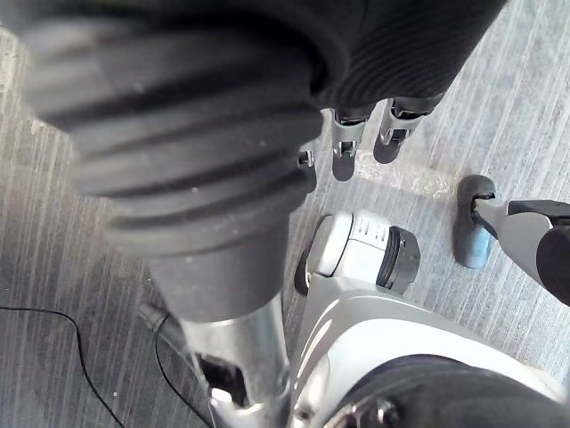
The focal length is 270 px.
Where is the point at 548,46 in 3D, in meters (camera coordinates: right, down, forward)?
(0.581, -0.383, 0.553)

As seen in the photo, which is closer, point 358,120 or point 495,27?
point 358,120

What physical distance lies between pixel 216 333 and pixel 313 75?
2.69 inches

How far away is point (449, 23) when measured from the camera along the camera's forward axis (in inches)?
2.64

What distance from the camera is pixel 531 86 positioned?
1.857ft

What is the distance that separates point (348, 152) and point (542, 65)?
703mm

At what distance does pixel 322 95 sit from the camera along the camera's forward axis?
69mm

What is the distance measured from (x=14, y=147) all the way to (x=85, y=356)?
1.797 feet

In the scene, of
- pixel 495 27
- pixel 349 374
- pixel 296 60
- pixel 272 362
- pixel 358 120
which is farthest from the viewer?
pixel 495 27

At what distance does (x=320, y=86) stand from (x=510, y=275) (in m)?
0.793

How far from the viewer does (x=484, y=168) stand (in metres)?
0.593

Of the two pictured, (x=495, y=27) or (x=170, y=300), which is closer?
(x=170, y=300)

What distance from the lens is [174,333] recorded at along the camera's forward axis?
0.654m

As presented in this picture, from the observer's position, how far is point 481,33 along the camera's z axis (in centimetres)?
7.9

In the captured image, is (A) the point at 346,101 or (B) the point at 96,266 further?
(B) the point at 96,266

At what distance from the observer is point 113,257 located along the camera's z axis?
65.4cm

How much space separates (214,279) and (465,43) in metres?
0.099

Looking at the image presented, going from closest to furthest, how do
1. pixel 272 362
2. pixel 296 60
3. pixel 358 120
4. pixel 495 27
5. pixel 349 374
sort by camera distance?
pixel 296 60
pixel 272 362
pixel 349 374
pixel 358 120
pixel 495 27

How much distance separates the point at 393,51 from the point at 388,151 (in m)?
0.127

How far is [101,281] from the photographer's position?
0.665 m

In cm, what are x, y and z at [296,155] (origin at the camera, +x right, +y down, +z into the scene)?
(0.4, -1.6, 6.4)

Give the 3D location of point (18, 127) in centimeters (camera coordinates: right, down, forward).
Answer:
(-61.1, -22.8, 62.0)

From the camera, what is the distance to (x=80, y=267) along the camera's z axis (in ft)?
2.174
